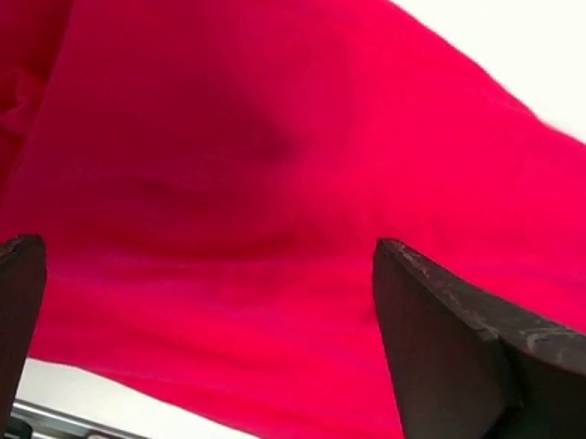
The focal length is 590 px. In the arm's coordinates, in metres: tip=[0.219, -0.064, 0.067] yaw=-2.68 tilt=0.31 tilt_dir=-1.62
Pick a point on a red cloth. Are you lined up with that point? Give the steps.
Red cloth: at (173, 96)
Going straight down, the gripper lands at: (186, 139)
Offset right in the picture: about -0.003 m
Offset up in the picture: about 0.016 m
Picture right, in the arm's axes = (cos(yaw), sin(yaw)) = (cos(-2.68), sin(-2.68)) = (-0.895, -0.445)
Picture up, in the arm's axes = (-sin(yaw), cos(yaw)) = (0.445, -0.895)
Move = offset right * picture right + offset up * picture up = -0.003 * (-0.895, -0.445) + 0.016 * (0.445, -0.895) = (0.010, -0.013) m
Goal = tip + move = (0.219, -0.064) + (0.010, -0.013) = (0.229, -0.077) m
Length of the move = sqrt(0.010^2 + (-0.013)^2) = 0.016 m
Lined up (within 0.02 m)? 0.016 < 0.02, so yes
